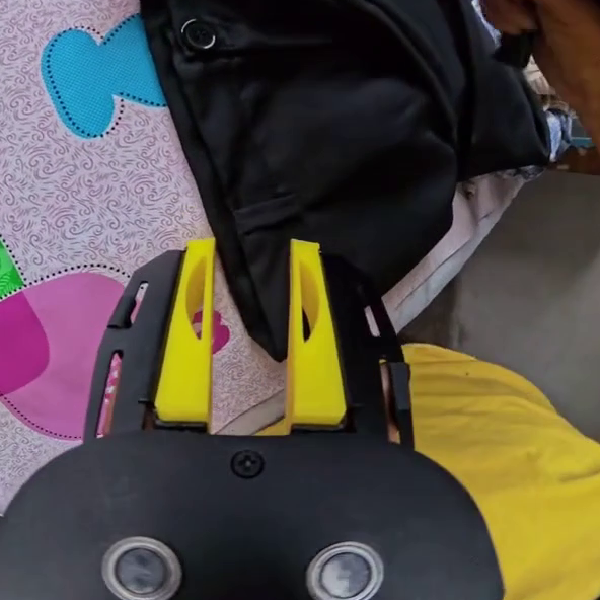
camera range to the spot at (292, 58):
6.1 in
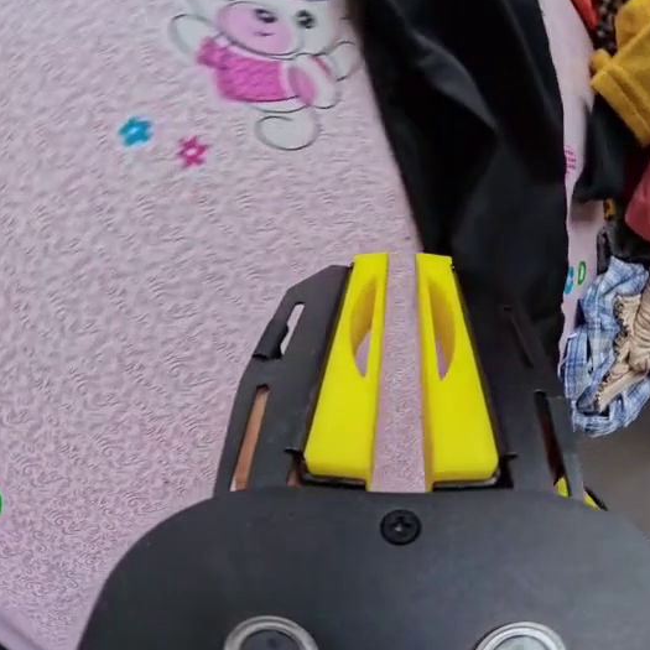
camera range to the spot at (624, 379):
19.8 in
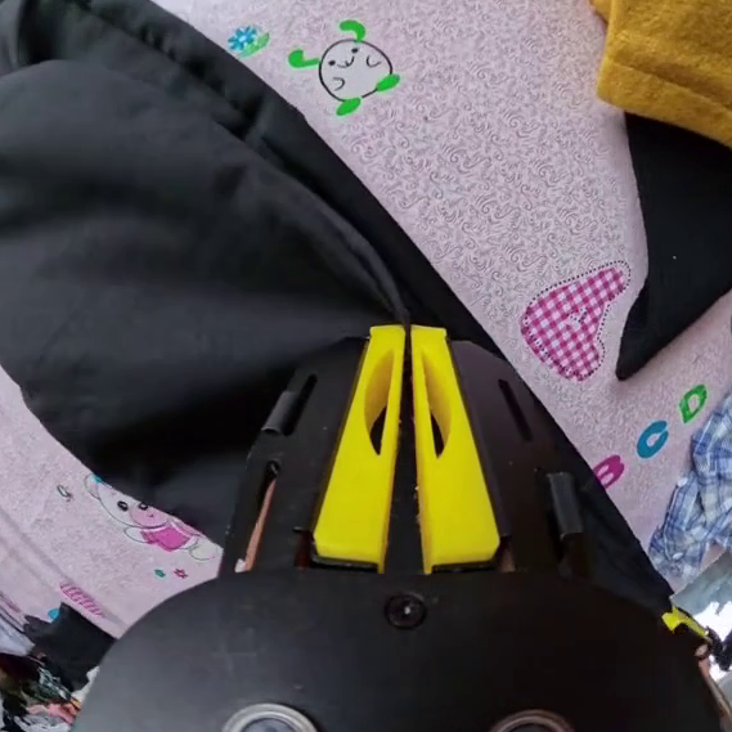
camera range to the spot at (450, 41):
7.1 in
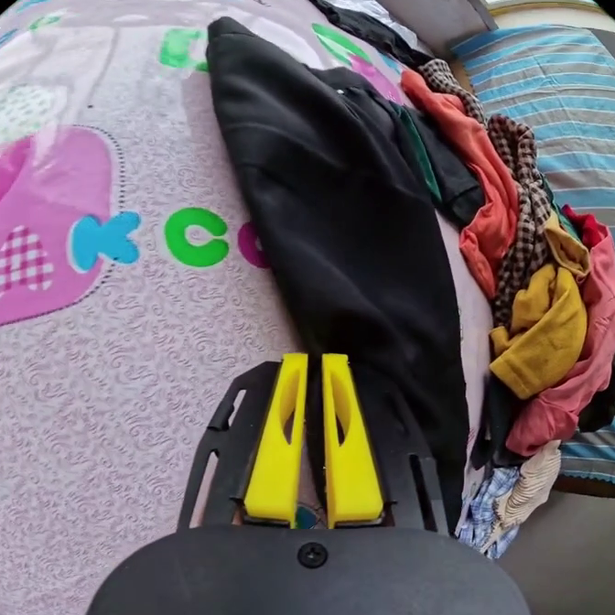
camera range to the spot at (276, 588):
1.2 in
